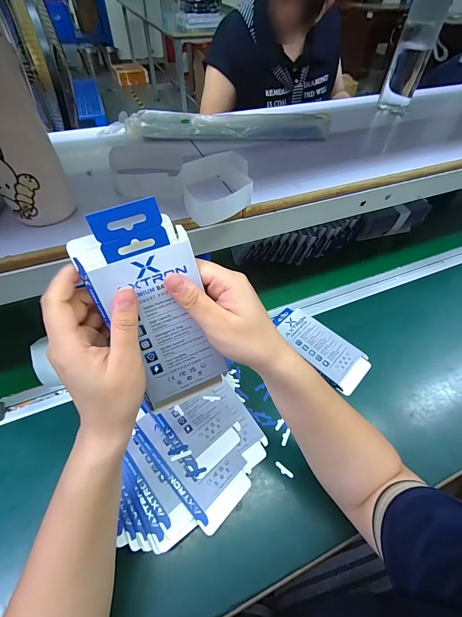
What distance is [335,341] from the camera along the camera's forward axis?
1.618 feet

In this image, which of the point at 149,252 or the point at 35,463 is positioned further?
the point at 35,463

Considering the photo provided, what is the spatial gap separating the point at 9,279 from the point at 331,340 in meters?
0.457

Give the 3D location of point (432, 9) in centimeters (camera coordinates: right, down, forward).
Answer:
(33.4, -49.5, 47.9)

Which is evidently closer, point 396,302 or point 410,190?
point 410,190

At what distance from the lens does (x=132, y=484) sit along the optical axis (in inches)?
13.25

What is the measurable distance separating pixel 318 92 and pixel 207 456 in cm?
103.4

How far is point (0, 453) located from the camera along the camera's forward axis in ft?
1.268

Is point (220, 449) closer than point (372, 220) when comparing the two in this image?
Yes

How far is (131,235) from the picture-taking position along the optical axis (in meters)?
0.208

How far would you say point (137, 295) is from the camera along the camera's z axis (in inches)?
8.90

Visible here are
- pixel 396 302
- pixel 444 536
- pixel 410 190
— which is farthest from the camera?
pixel 396 302

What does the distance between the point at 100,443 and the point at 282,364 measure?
0.160 m

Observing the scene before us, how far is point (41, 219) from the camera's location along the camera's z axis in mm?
306

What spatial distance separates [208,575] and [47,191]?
44.4 cm

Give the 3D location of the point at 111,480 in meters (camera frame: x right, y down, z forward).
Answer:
(-0.099, 0.142, 0.239)

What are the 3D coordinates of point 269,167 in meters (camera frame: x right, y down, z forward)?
(0.095, -0.352, 0.723)

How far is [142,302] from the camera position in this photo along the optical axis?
231 mm

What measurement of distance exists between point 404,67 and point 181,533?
0.798 metres

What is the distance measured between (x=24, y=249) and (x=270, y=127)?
426 mm

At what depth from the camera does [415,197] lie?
461 millimetres

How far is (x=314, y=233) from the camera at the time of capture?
0.570 m

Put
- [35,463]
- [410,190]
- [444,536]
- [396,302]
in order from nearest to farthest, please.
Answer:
[444,536] → [35,463] → [410,190] → [396,302]
